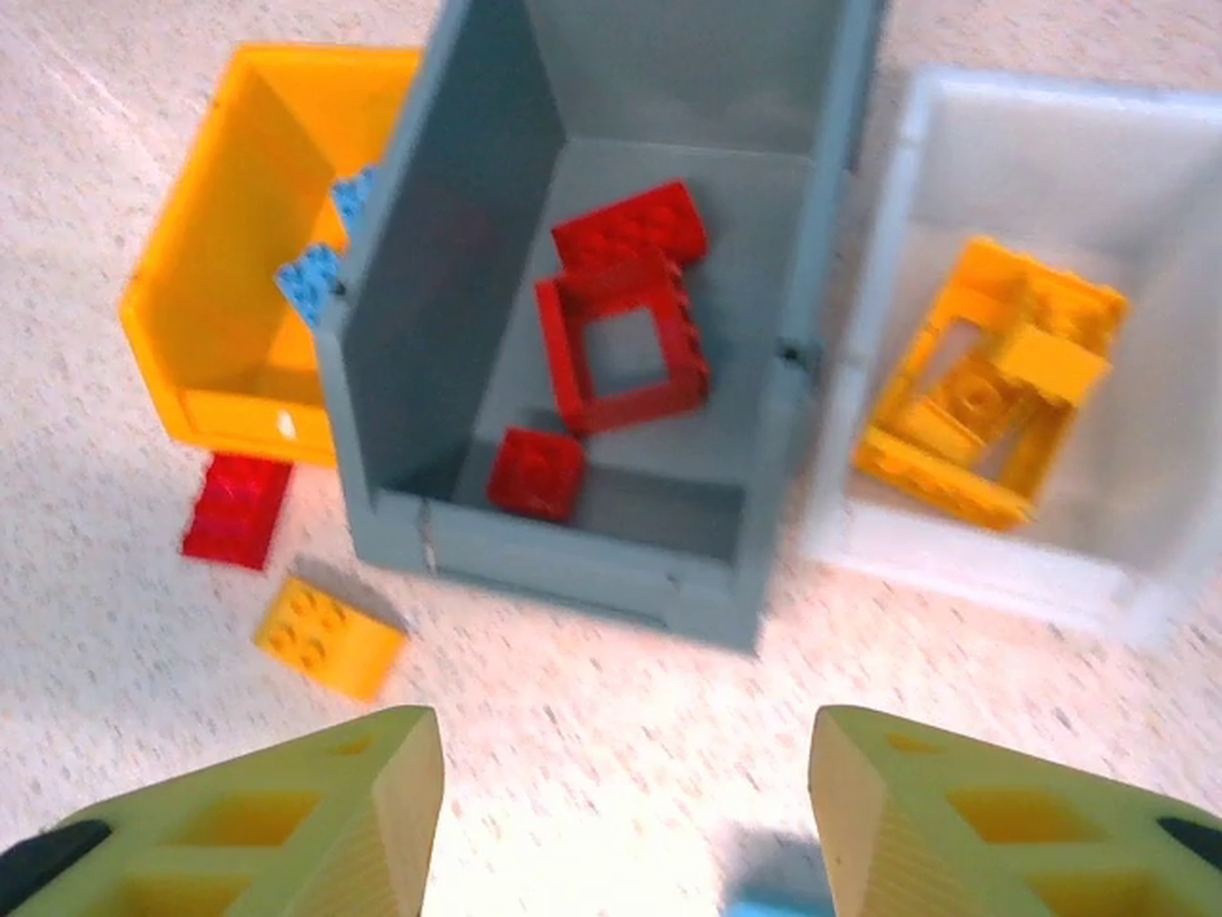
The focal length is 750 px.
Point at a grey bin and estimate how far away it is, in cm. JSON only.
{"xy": [573, 545], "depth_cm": 25.8}
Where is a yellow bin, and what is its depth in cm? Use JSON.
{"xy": [191, 363], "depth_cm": 33.0}
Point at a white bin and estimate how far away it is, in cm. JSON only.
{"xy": [955, 574], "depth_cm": 25.6}
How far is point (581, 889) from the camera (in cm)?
27.6
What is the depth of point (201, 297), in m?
0.33
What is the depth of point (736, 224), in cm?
35.1
